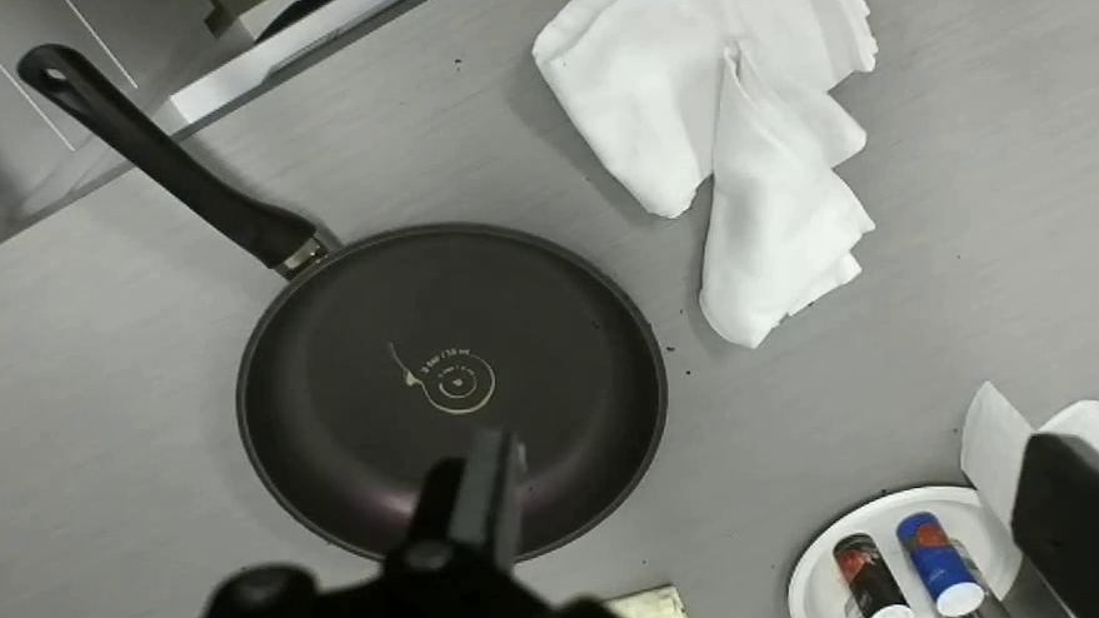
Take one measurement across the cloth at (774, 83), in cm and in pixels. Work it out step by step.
True size ≈ 18.8 cm
Opposite edges: (625, 187), (866, 21)
Apparent size = sqrt((866 - 625)^2 + (187 - 21)^2) = 293 px
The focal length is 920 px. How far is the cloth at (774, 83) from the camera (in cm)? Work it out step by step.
Depth = focal length * true size / apparent size = 920 * 18.8 / 293 = 59.0 cm
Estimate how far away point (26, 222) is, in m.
0.642
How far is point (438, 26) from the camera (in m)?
0.589
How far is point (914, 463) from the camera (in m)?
0.821
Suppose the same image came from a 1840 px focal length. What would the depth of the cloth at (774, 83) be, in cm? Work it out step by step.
Depth = focal length * true size / apparent size = 1840 * 18.8 / 293 = 118.1 cm
